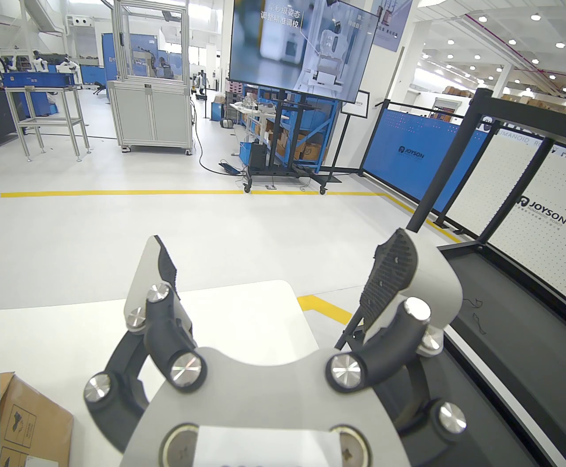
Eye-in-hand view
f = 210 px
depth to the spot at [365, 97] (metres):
2.4
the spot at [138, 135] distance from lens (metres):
2.7
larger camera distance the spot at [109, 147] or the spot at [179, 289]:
spot at [109, 147]
